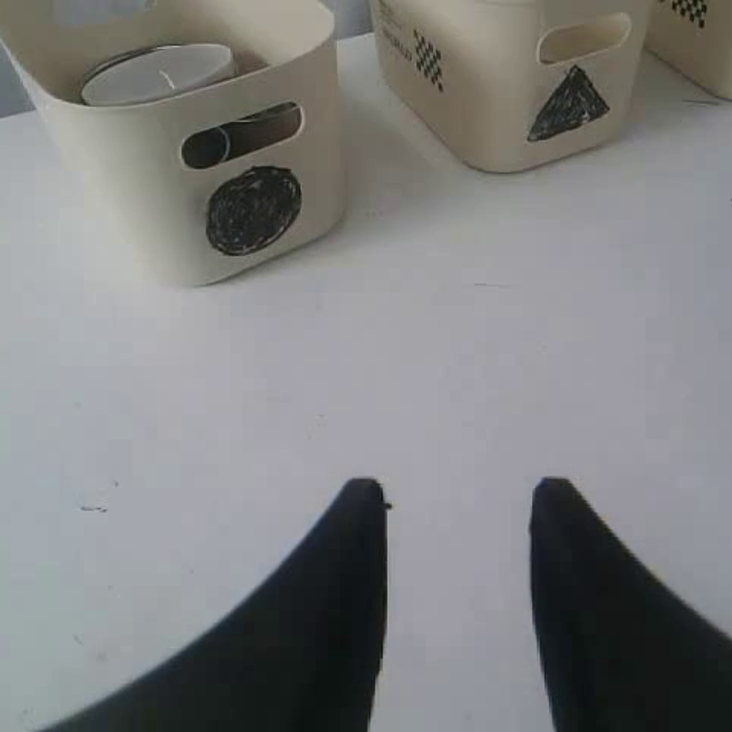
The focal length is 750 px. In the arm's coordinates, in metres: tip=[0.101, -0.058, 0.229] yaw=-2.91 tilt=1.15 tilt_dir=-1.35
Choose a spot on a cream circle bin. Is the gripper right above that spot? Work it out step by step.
Cream circle bin: pixel (252, 214)
Going straight down, the gripper lands: below the image
Error right in the image ≈ -0.124 m
Error up in the image ≈ 0.336 m
Image right, in the arm's axes = (cos(yaw), sin(yaw)) = (cos(-2.91), sin(-2.91)) = (-0.973, -0.230)
Image up, in the arm's axes = (-sin(yaw), cos(yaw)) = (0.230, -0.973)
Move = error right * image right + error up * image up = -0.124 * (-0.973, -0.230) + 0.336 * (0.230, -0.973) = (0.198, -0.298) m
Target = tip + move = (0.101, -0.058) + (0.198, -0.298) = (0.299, -0.356) m
Distance to move = sqrt(0.198^2 + (-0.298)^2) = 0.358 m
Lined up (within 0.02 m)? 0.358 >= 0.02, so no
